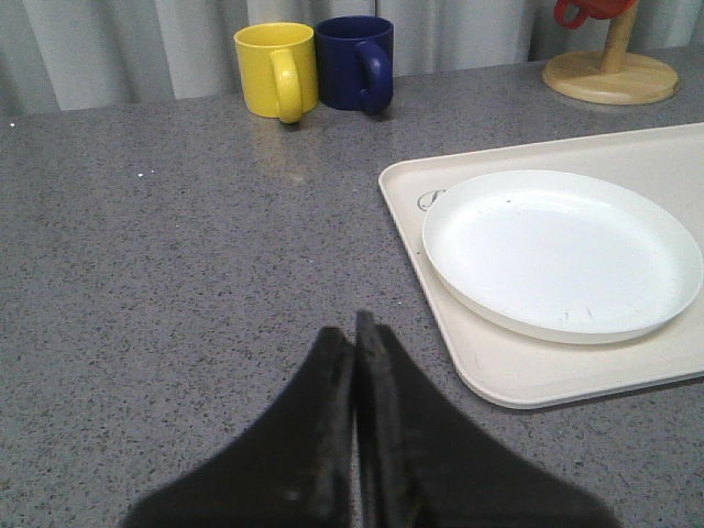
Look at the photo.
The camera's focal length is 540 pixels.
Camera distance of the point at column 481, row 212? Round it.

Somewhere near 45 centimetres.

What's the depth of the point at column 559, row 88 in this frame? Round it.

Its depth is about 64 centimetres.

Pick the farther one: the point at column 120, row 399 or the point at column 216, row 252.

That would be the point at column 216, row 252.

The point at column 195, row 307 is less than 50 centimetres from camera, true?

Yes.

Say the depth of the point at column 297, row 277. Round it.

I'd say 40 centimetres.

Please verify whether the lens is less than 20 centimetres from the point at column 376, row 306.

No.

